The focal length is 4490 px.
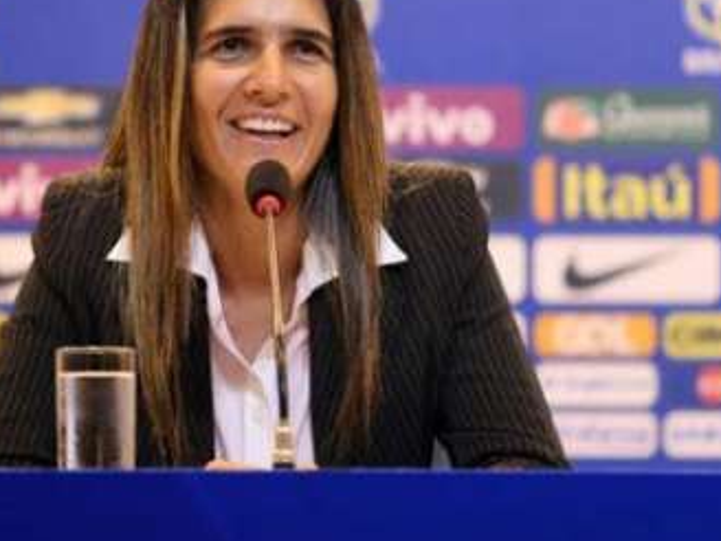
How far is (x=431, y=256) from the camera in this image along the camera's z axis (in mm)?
5441

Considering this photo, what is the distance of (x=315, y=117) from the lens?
5367mm

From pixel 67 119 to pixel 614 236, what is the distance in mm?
1156

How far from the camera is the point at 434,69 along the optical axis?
9288 millimetres

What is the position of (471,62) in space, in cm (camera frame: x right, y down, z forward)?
(23, -43, 927)

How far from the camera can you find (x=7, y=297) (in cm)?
932

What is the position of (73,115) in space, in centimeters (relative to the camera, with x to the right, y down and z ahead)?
(-59, -32, 930)

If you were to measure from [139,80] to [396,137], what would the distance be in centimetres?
388

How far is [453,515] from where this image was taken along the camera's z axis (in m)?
3.46

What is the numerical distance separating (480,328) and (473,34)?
12.8 feet

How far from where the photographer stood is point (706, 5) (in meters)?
9.25

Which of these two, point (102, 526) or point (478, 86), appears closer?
point (102, 526)

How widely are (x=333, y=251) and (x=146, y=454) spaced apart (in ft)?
1.38

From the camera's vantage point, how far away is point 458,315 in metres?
5.43

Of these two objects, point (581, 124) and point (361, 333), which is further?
point (581, 124)

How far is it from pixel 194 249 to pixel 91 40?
3932mm

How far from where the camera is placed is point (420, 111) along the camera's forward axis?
30.4ft

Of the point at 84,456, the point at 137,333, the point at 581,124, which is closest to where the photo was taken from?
the point at 84,456

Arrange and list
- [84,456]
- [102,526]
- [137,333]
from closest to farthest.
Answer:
[102,526] < [84,456] < [137,333]

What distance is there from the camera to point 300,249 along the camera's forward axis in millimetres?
5478

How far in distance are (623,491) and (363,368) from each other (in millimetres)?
1759

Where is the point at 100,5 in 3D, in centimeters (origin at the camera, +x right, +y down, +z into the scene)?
(-54, -55, 931)

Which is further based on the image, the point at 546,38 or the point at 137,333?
the point at 546,38
